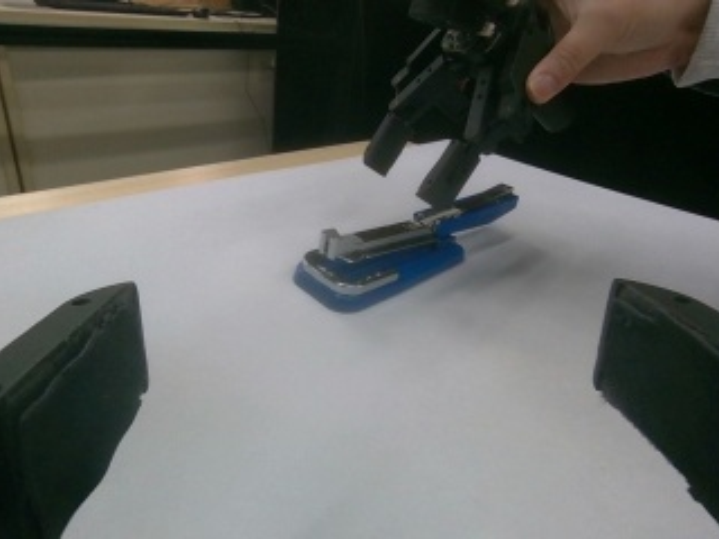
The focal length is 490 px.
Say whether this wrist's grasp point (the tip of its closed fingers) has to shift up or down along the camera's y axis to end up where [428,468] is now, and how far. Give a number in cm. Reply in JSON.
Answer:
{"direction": "down", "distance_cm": 7.7}

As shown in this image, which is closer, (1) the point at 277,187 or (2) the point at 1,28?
(1) the point at 277,187

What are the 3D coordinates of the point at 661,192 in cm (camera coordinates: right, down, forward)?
(46.3, -11.9, 78.4)

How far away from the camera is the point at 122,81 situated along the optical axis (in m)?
1.290

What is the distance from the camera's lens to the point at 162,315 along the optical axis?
0.896 feet

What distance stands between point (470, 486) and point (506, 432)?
4.0cm

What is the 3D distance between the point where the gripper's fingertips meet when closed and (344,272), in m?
0.195

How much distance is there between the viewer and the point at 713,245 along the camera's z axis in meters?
0.496

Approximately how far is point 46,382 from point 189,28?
54.15 inches

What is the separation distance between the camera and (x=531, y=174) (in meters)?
0.626

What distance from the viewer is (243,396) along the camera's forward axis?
0.230 m

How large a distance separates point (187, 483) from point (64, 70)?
1.342 metres

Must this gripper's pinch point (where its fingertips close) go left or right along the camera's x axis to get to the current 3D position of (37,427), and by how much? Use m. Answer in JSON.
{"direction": "left", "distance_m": 0.041}

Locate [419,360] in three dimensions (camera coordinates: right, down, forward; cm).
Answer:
(3.2, 5.1, 27.4)

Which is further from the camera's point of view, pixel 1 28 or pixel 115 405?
pixel 1 28

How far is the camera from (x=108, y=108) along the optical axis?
1294 mm

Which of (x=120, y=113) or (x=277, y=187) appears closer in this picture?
(x=277, y=187)

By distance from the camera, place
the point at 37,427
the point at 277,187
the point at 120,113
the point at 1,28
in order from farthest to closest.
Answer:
the point at 120,113
the point at 1,28
the point at 277,187
the point at 37,427

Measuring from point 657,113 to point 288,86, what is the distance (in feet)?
2.781

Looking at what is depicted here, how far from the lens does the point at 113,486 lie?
17.9cm

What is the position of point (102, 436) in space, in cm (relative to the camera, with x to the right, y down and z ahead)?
(-4.0, 2.6, 7.3)

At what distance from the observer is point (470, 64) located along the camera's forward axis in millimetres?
311

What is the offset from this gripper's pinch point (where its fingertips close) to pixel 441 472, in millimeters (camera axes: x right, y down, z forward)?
(34, 79, 96)

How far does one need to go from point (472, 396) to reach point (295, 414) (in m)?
0.092

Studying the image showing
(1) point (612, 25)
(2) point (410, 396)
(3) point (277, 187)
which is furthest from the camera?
(3) point (277, 187)

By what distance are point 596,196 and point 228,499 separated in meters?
0.541

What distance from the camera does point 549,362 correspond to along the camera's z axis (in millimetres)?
289
